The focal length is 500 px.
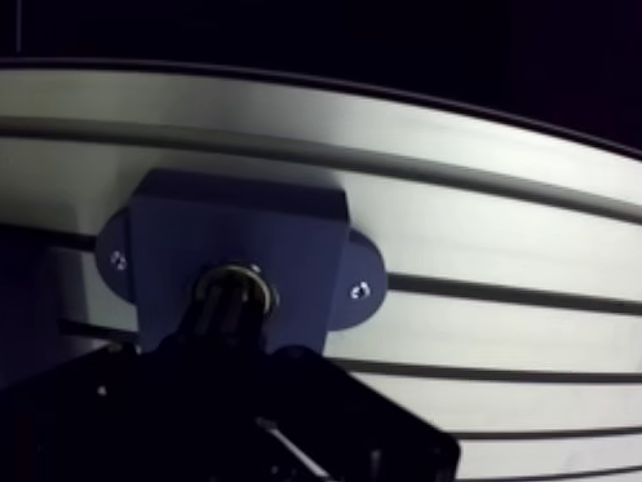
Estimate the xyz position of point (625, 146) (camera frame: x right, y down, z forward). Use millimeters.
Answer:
(128, -40, 177)

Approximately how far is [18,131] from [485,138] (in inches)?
7.26

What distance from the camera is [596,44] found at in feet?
0.515

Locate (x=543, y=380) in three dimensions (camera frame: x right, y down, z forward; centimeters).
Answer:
(12.1, 7.5, 24.2)

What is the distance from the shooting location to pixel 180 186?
0.167m

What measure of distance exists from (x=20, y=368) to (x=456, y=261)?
227mm

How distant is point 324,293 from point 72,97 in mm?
120

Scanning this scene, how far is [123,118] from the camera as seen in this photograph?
168 mm

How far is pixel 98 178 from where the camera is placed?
180mm

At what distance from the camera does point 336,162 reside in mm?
183

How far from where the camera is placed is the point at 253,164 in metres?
0.179

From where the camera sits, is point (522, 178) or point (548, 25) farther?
point (522, 178)

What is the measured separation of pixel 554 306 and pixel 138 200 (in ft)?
0.613

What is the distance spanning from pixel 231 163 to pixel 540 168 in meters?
0.119

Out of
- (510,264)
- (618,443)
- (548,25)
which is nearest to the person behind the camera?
(548,25)

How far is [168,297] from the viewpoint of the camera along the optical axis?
177 mm

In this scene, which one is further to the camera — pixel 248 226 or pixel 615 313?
pixel 615 313

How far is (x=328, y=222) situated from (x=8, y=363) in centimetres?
19.4

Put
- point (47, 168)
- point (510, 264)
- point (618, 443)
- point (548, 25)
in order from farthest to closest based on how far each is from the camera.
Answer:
1. point (618, 443)
2. point (510, 264)
3. point (47, 168)
4. point (548, 25)

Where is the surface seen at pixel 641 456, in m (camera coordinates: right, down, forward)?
(0.243, 0.161, 0.291)

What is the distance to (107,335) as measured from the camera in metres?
0.223

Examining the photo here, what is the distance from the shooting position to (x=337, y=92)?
166 millimetres

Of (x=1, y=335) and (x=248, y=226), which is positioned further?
(x=1, y=335)
